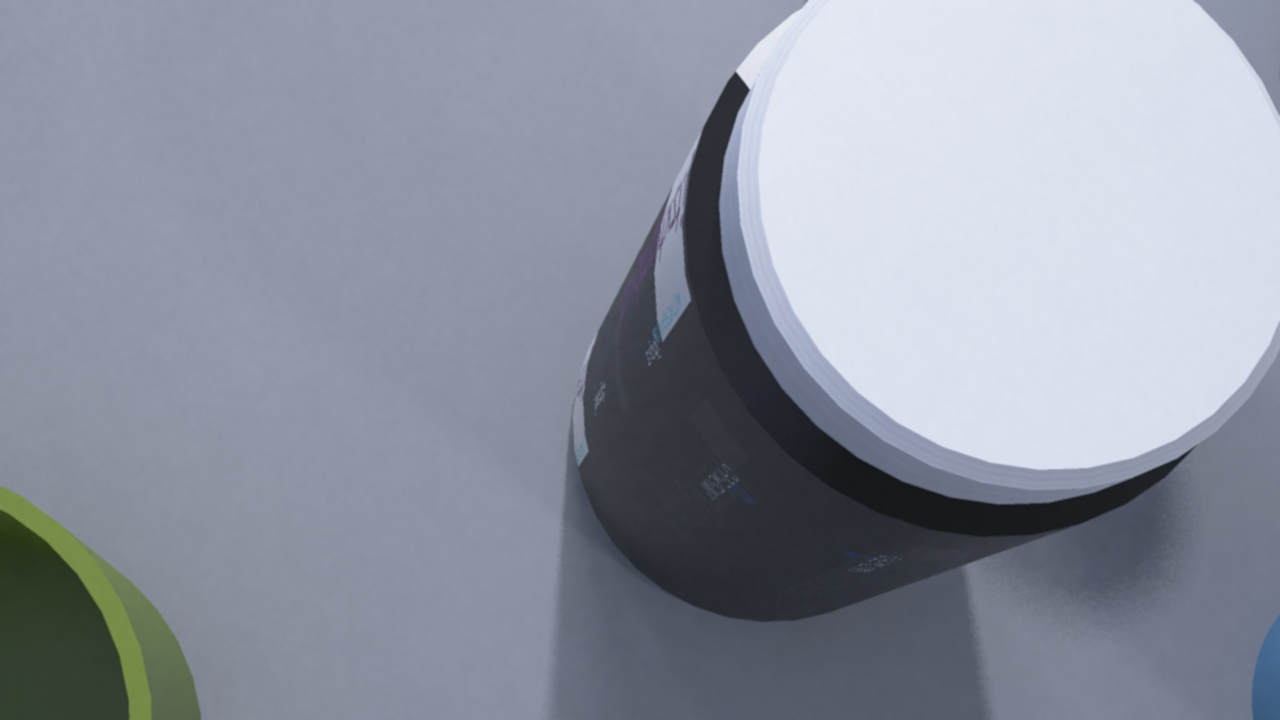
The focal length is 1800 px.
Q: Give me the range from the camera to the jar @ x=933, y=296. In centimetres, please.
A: 20.3 centimetres.
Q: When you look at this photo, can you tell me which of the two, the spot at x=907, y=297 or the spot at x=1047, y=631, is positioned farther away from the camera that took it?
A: The spot at x=1047, y=631.
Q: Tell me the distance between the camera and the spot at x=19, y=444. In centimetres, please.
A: 33.4 centimetres.
